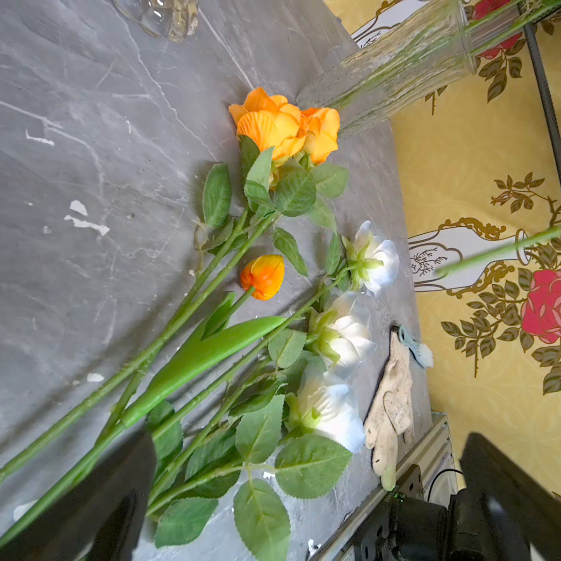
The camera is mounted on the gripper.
For an observer opposite the camera and looking at it, does the cream-white bloom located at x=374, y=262 appear to the right of the leaf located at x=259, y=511?
no
To check whether a tray fits between them, you run a ruler from the cream-white bloom toward the orange bud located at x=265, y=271. Which way in the picture does it point, right or left?
left
If a depth map placed the cream-white bloom at the distance where the leaf really is, would the mapped distance for the cream-white bloom be too low or too high?
too low
If pixel rows were numbered from the bottom of the photo upward, which of the orange bud or the leaf would sit on a higher-numbered row?
the orange bud
Suppose a depth-based mist overlay is applied to the picture. Which of the cream-white bloom or the leaf would be hidden more by the mist?
the cream-white bloom
